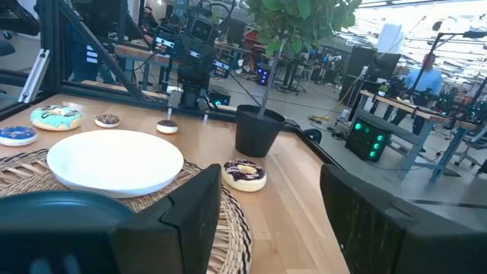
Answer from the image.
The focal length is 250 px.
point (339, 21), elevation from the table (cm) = 32.0
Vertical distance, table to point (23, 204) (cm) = 3.5
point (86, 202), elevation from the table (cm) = 3.5
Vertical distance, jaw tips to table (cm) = 19.4
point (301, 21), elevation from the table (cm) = 30.0
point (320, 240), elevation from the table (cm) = 0.0
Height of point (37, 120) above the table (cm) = 1.9
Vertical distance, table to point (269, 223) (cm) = 0.0
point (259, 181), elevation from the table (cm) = 2.3
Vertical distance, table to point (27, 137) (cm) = 1.5
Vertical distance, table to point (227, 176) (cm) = 1.9
